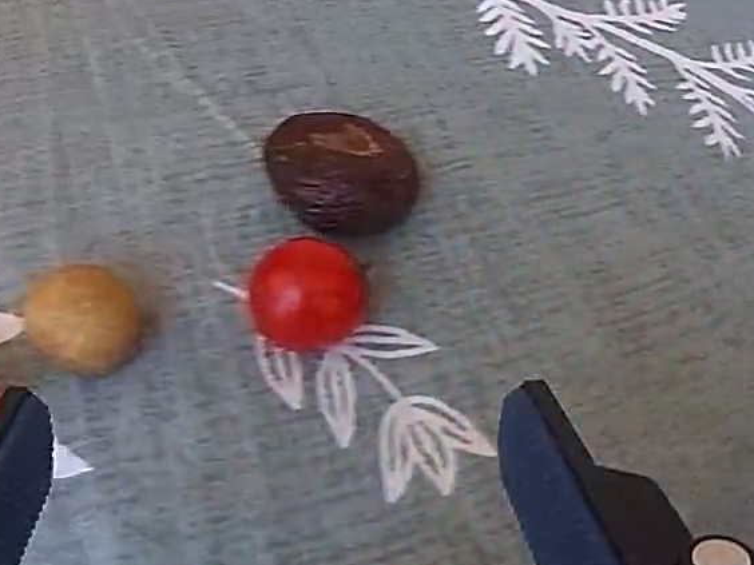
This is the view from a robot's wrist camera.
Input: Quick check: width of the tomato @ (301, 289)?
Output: It's about 2.7 cm across.
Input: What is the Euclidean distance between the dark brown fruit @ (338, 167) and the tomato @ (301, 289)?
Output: It comes to 3.8 cm.
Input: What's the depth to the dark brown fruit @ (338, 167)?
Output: The depth is 20.8 cm.
